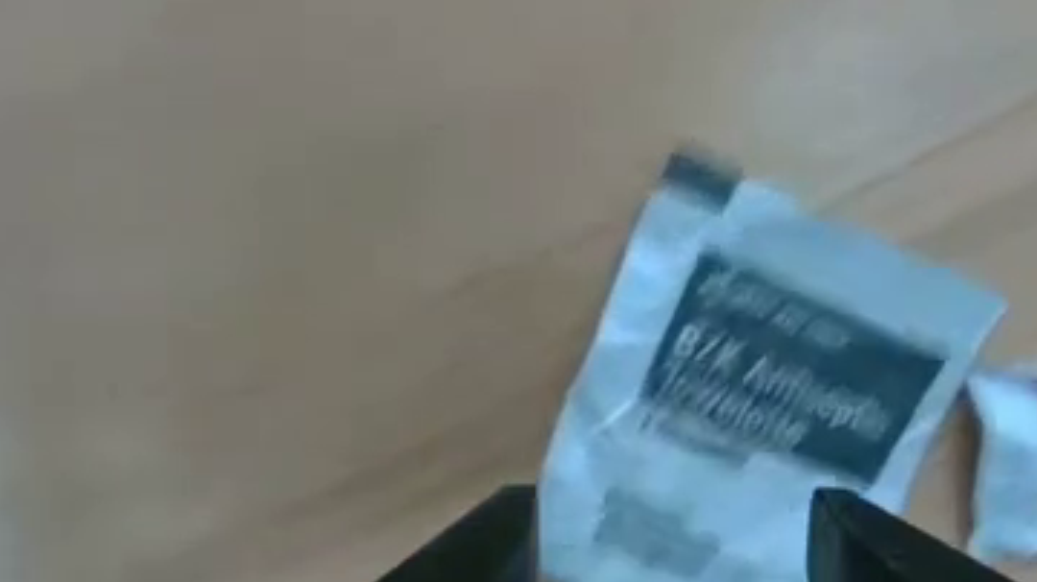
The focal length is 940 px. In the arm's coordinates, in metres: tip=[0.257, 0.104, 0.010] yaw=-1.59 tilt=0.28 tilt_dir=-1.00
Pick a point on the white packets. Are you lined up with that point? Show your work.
White packets: at (770, 416)
Where the gripper would land: (642, 509)
Offset right in the image ≈ 0.018 m
Offset up in the image ≈ 0.011 m
Image right, in the arm's axes = (cos(yaw), sin(yaw)) = (cos(-1.59), sin(-1.59)) = (-0.019, -1.000)
Image up, in the arm's axes = (-sin(yaw), cos(yaw)) = (1.000, -0.019)
Move = offset right * image right + offset up * image up = 0.018 * (-0.019, -1.000) + 0.011 * (1.000, -0.019) = (0.011, -0.018) m
Target = tip + move = (0.257, 0.104) + (0.011, -0.018) = (0.268, 0.086) m
Length of the move = sqrt(0.011^2 + (-0.018)^2) = 0.021 m
Lined up (within 0.02 m)? 0.021 >= 0.02, so no
